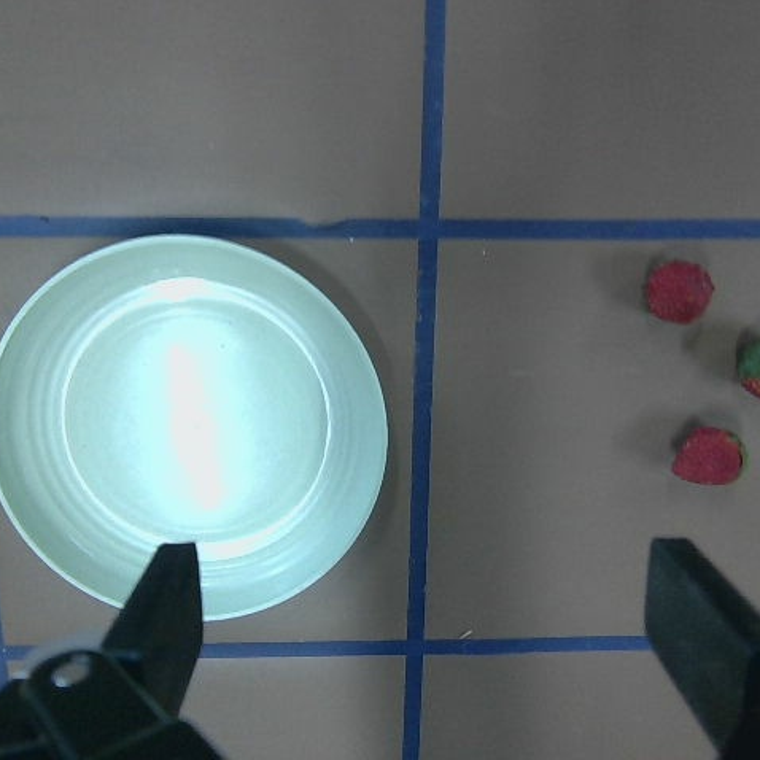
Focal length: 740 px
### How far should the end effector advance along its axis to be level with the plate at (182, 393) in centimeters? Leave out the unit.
21.7

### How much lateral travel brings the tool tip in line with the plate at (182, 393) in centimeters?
11.1 to the left

